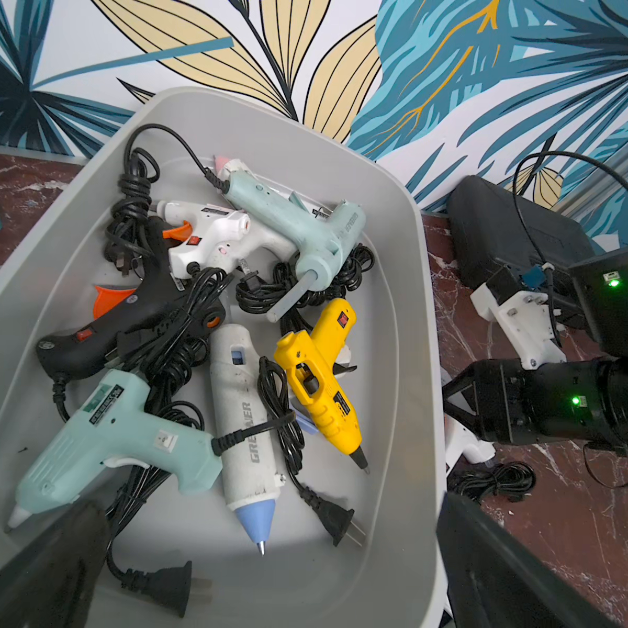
> What distance separates the mint glue gun at (110, 435) from the camera, in meters?
roughly 0.231 m
> Say whether the arm needs to shift left or right to align with the mint glue gun at (110, 435).
left
> Say whether the arm needs to shift left or right to align with the white glue gun at (225, 238).
left
